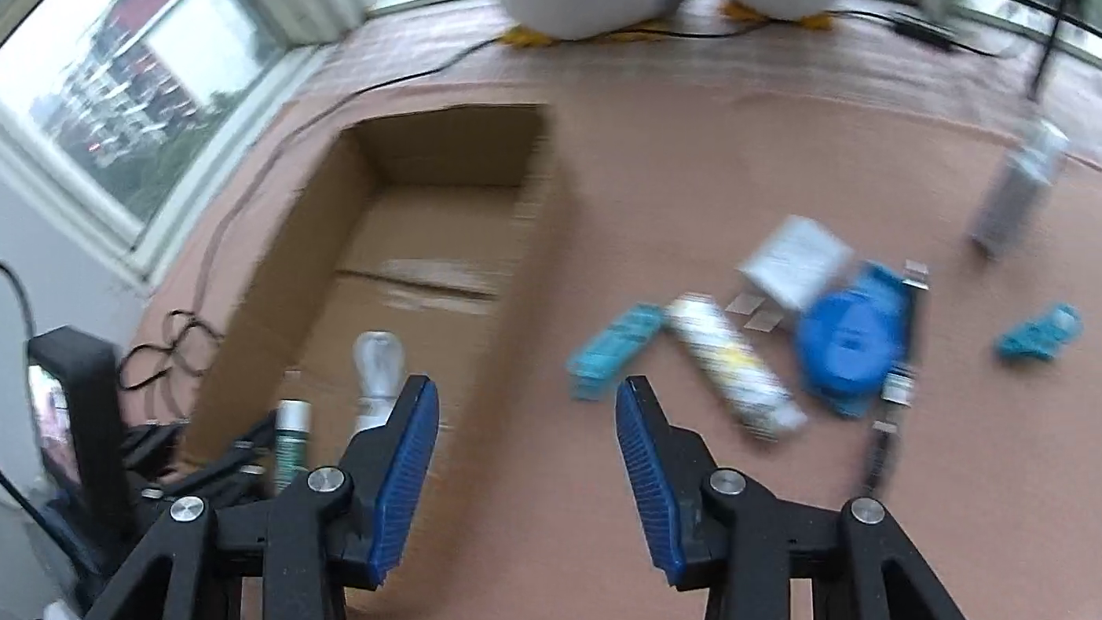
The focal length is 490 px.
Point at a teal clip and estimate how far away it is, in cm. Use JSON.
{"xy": [614, 350], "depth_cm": 21.6}
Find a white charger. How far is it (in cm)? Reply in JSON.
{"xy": [795, 260], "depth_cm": 20.6}
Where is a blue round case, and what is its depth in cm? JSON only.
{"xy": [850, 343], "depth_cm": 18.0}
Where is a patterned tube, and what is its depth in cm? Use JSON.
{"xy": [736, 378], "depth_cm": 19.9}
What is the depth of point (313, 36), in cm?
57.8
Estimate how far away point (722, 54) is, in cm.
33.2
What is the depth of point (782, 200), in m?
0.249
